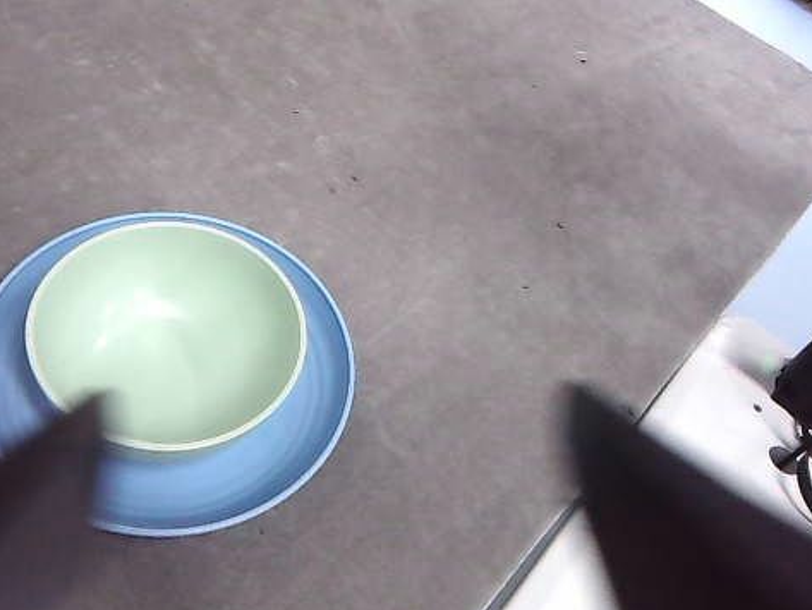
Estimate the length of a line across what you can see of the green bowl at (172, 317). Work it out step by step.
Actual size: about 14.2 cm
Edges: (26, 336), (306, 336)
Size in pixels = 306 - 26 = 280 px
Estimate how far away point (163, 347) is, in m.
0.442
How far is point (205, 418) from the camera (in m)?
0.413
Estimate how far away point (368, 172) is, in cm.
59.3
